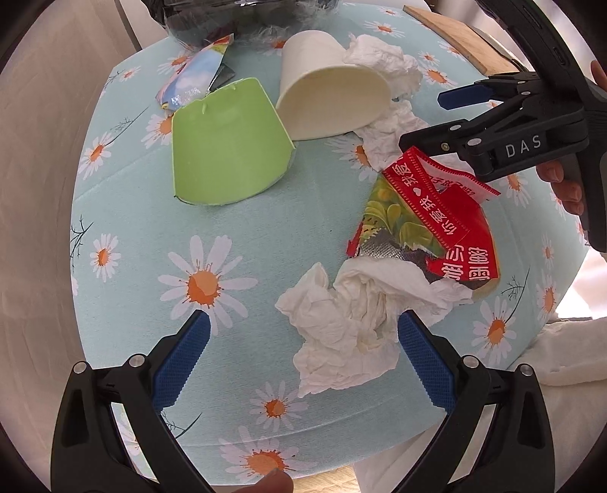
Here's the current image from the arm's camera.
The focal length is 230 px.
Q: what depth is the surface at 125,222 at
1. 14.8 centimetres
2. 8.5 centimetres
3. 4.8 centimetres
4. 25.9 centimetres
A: 1
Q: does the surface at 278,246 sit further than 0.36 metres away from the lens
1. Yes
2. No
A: 2
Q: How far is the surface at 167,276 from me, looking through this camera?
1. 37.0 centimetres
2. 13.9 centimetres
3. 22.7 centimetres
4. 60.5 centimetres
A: 2
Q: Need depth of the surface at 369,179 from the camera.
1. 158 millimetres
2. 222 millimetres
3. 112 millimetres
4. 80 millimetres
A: 1
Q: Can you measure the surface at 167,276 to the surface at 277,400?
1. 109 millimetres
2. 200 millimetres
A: 1
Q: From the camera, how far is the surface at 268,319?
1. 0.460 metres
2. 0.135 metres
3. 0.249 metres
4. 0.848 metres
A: 2
